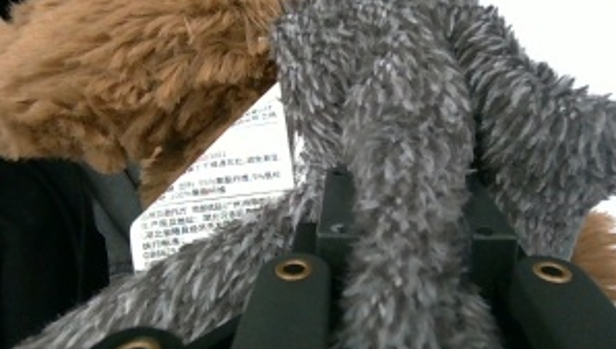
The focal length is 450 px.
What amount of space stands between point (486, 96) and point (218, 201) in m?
0.093

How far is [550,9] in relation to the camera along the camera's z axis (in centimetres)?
25.3

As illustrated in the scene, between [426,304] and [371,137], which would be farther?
[371,137]

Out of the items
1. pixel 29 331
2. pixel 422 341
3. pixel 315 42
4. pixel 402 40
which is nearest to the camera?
pixel 422 341

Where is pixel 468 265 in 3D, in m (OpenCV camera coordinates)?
(0.028, 0.016, 0.078)

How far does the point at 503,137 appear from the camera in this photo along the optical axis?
0.099 meters

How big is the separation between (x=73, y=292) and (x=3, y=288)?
3.7cm

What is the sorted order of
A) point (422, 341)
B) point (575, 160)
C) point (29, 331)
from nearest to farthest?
point (422, 341) < point (575, 160) < point (29, 331)

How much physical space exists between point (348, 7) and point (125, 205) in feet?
0.910

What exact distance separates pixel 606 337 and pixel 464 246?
0.087 feet

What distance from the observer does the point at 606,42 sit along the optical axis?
0.769 ft

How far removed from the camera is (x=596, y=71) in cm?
22.8

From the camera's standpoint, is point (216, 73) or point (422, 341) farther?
point (216, 73)

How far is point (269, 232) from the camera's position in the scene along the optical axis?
0.106 m

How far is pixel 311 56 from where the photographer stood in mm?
137

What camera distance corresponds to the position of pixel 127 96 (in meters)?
0.156

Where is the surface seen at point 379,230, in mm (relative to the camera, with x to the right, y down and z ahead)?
(13, 10, 79)

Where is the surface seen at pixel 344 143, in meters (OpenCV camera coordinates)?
(0.009, -0.007, 0.105)

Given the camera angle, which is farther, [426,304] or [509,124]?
[509,124]

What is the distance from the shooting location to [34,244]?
0.302m

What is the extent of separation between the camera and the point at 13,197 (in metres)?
0.326

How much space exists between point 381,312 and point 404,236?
0.015 metres

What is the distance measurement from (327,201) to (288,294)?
0.083 feet
